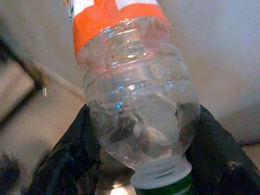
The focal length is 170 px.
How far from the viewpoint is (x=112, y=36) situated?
2.81 inches

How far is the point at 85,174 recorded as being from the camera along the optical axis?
66 millimetres

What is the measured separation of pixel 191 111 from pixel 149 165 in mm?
29

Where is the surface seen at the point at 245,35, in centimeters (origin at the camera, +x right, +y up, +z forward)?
(11.2, 5.8, 15.9)

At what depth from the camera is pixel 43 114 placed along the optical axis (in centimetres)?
88.0

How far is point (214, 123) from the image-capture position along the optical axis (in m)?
0.068

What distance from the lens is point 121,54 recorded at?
0.231 feet

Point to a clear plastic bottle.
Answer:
[134, 97]

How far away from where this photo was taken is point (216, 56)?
0.642 feet

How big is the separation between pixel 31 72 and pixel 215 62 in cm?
93.5

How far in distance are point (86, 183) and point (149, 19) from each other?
7.5 cm

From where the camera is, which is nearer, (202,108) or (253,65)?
(202,108)

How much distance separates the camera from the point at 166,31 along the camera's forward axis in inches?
3.16

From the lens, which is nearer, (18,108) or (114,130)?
(114,130)

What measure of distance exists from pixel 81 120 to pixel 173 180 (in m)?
0.045

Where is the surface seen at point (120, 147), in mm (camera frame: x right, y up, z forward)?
(-4, -23, 72)

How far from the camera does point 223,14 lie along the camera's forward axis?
0.153 metres

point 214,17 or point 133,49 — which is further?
point 214,17
